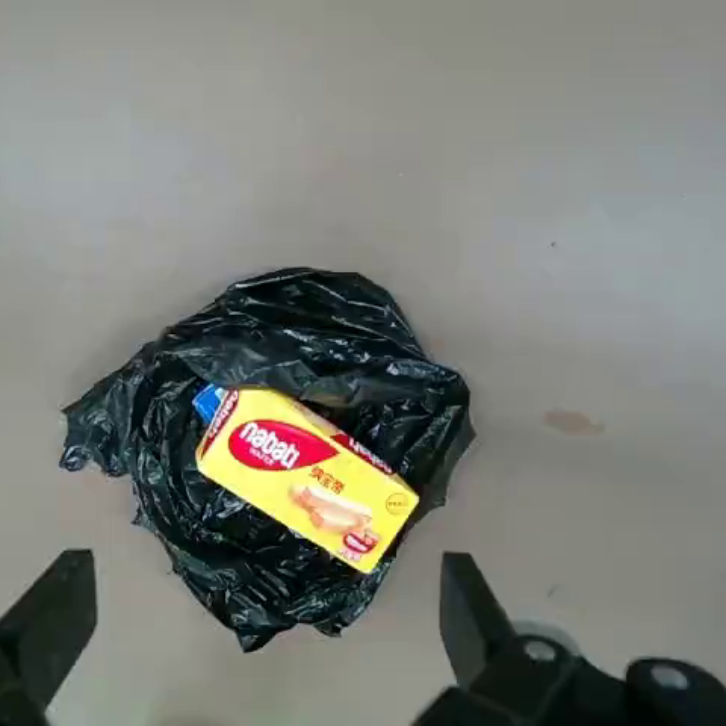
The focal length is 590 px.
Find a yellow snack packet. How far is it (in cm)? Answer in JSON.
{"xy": [307, 475], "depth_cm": 55.0}
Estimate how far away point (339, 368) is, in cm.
59.0
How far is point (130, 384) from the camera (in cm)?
57.8
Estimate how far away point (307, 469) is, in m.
0.549
